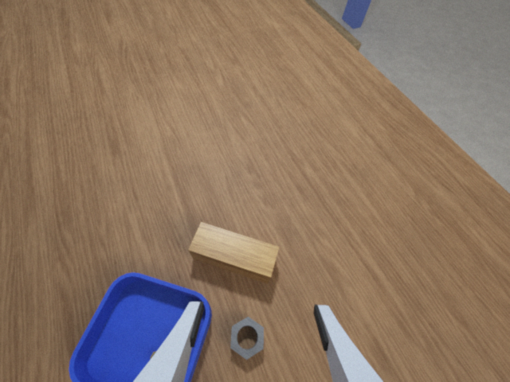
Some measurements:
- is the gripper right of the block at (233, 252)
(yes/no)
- yes
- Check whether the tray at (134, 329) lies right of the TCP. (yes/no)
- no
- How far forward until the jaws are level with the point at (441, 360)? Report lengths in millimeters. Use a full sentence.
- The fingertips would come level with the point at (441, 360) after a forward move of 82mm.
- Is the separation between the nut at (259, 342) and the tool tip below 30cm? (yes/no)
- yes
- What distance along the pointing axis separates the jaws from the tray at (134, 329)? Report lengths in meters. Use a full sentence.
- The forward distance from the fingertips along the tool axis to the tray at (134, 329) is 0.084m.
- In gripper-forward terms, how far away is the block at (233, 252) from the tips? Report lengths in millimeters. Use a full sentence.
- In the gripper's forward direction, the gap from the tips to the block at (233, 252) measures 121mm.
